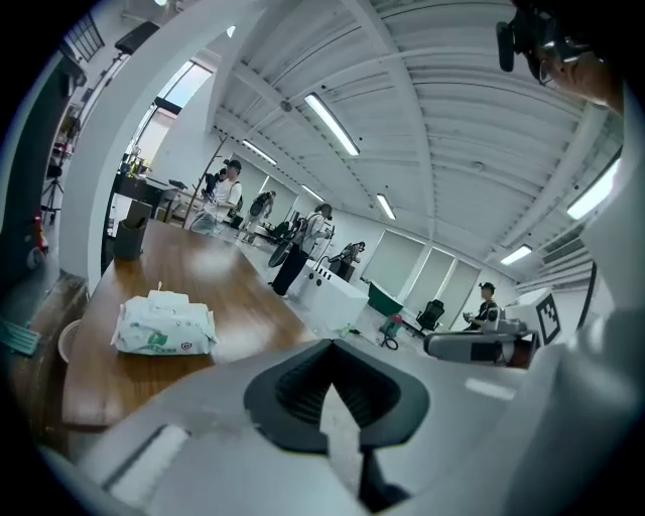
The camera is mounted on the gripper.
<question>How far is point [406, 293] from me, looking through this camera?</question>
<answer>Looks like 14.0 ft.</answer>
<question>what is distance of point [384, 232] to the camera</question>
<answer>Somewhere near 15.4 ft.</answer>
<question>Say how far point [406, 293] is from point [309, 265].</question>
<answer>About 11.0 ft apart.</answer>
<question>Depth of point [314, 122] from the viewer?</question>
<answer>Around 6.9 ft.</answer>
<question>Which is the more distant of point [427, 184] and point [413, 307]?</question>
<answer>point [413, 307]</answer>
<question>Please identify which of point [318, 218] and point [309, 265] is nearest the camera.</question>
<answer>Going with point [318, 218].</answer>
<question>Estimate the distance that separates point [427, 184] and point [318, 218].</question>
<answer>They're about 6.2 ft apart.</answer>
